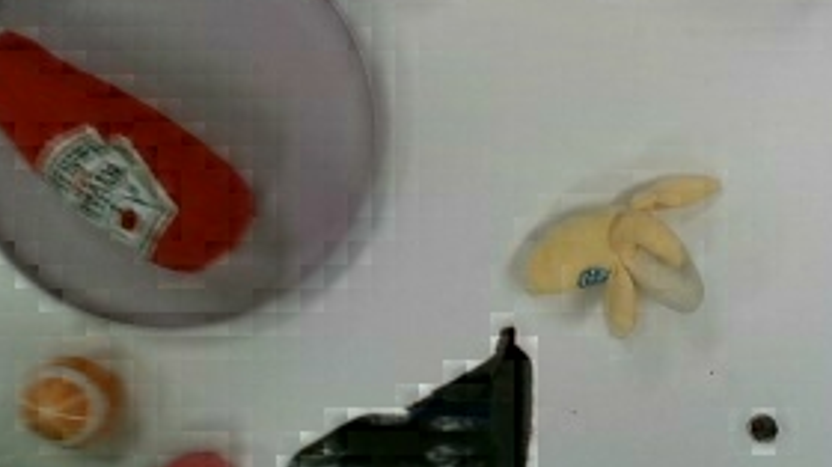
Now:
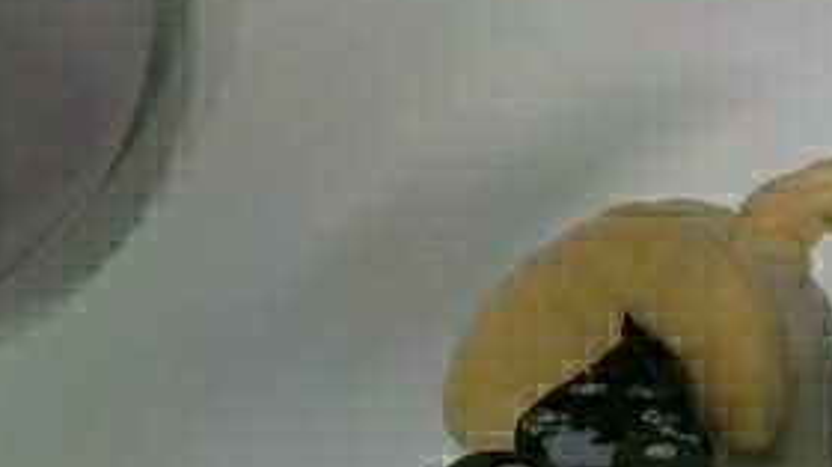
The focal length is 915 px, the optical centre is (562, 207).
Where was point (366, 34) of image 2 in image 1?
[456, 105]
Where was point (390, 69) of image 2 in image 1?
[470, 122]
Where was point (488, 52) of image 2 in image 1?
[517, 110]
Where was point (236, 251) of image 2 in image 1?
[402, 217]
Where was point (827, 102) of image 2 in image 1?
[681, 122]
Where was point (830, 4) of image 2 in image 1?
[679, 75]
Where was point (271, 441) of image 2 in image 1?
[429, 306]
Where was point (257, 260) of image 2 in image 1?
[413, 220]
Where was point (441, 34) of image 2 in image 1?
[493, 103]
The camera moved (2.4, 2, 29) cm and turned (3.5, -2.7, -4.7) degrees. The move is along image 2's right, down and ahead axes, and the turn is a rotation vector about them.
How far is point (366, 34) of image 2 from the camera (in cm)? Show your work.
In image 1: (456, 105)
Lens distortion: small
Corrected for the turn = (456, 105) rotated by (-3.5, 2.7, 4.7) degrees = (506, 155)
Disparity in x = 506 - 366 = 140 px
Pixels from centre = 506 - 562 = -56 px
Depth = (focal length * move right - pixels from centre * move ahead) / disparity = (915 * 2.4 - (-56) * 29) / 140 = (2196 - (-1624)) / 140 = 3820 / 140 = 27.3 cm
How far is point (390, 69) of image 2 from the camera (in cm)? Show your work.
In image 1: (470, 122)
Lens distortion: small
Corrected for the turn = (470, 122) rotated by (-3.5, 2.7, 4.7) degrees = (519, 173)
Disparity in x = 519 - 390 = 129 px
Pixels from centre = 519 - 562 = -43 px
Depth = (focal length * move right - pixels from centre * move ahead) / disparity = (915 * 2.4 - (-43) * 29) / 129 = (2196 - (-1247)) / 129 = 3443 / 129 = 26.7 cm
